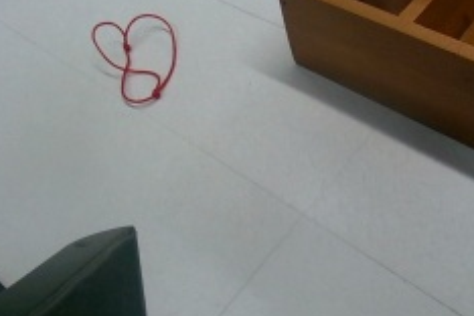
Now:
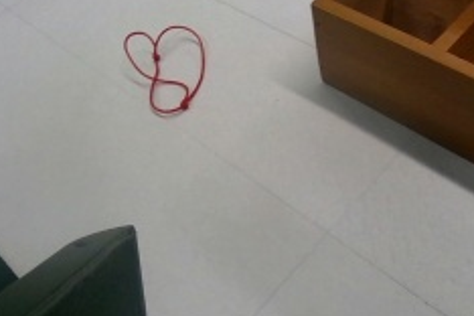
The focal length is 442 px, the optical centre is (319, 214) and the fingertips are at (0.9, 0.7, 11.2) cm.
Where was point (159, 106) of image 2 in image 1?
[130, 96]
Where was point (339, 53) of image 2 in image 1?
[309, 32]
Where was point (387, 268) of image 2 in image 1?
[364, 247]
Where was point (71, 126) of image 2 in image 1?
[44, 122]
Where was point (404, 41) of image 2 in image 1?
[370, 14]
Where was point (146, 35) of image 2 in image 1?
[115, 25]
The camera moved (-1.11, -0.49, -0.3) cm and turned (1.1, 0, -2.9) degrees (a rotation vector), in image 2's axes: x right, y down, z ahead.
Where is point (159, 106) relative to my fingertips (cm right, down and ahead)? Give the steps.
Same point in image 1: (130, 96)
Lens distortion: small
Corrected for the turn = (130, 96) rotated by (-1.1, 0, 2.9) degrees = (137, 96)
Parallax in x = 137 - 159 = -22 px
Pixels from centre = 137 - 319 = -182 px
Depth = (focal length · move right - pixels from centre · move ahead) / parallax = (442 · (-1.11) - (-182) · (-0.3)) / (-22) = (-490.62 - 54.6) / (-22) = -545.22 / (-22) = 24.8 cm
Right of the camera = (x - centre x) · depth / focal length = (159 - 319) · 24.8 / 442 = -9.0 cm
Down from the camera = (y - centre y) · depth / focal length = (106 - 214) · 24.8 / 442 = -6.1 cm
Offset = (right, down, depth) - fingertips = (-9.0, -6.1, 24.8) - (0.9, 0.7, 11.2) = (-9.9, -6.8, 13.6) cm
Between the fingers? no
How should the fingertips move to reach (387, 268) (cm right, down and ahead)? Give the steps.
Same point in image 1: (364, 247)
Lens distortion: small
Corrected for the turn = (364, 247) rotated by (-1.1, 0, 2.9) degrees = (362, 258)
Parallax in x = 362 - 387 = -25 px
Pixels from centre = 362 - 319 = 43 px
Depth = (focal length · move right - pixels from centre · move ahead) / parallax = (442 · (-1.11) - 43 · (-0.3)) / (-25) = (-490.62 - (-12.9)) / (-25) = -477.72 / (-25) = 19.1 cm
Right of the camera = (x - centre x) · depth / focal length = (387 - 319) · 19.1 / 442 = 2.9 cm
Down from the camera = (y - centre y) · depth / focal length = (268 - 214) · 19.1 / 442 = 2.3 cm
Offset = (right, down, depth) - fingertips = (2.9, 2.3, 19.1) - (0.9, 0.7, 11.2) = (2.0, 1.6, 7.9) cm
Between the fingers? no
